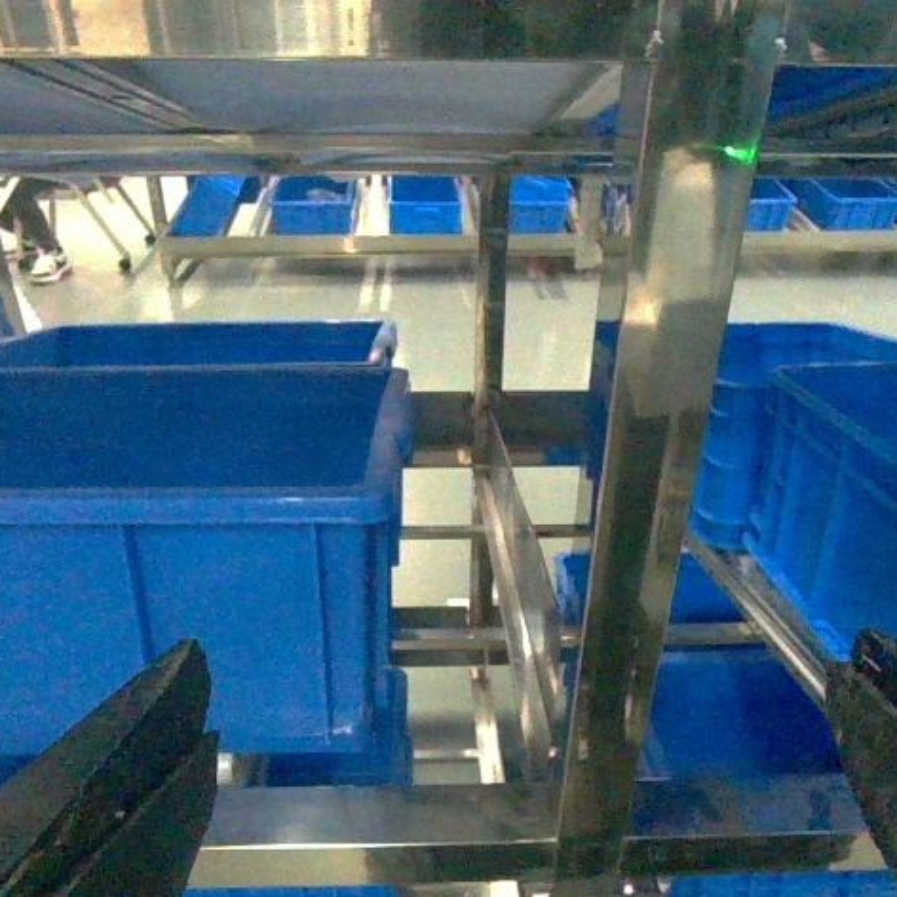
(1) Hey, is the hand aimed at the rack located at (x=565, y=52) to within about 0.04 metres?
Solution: No.
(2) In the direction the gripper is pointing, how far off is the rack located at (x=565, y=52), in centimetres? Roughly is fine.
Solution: ~18 centimetres.
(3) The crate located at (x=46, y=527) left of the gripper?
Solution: Yes.
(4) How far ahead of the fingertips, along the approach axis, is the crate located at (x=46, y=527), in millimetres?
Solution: ~253 millimetres.
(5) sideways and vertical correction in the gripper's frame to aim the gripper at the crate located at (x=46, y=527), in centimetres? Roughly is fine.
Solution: Left: 22 centimetres, down: 15 centimetres.
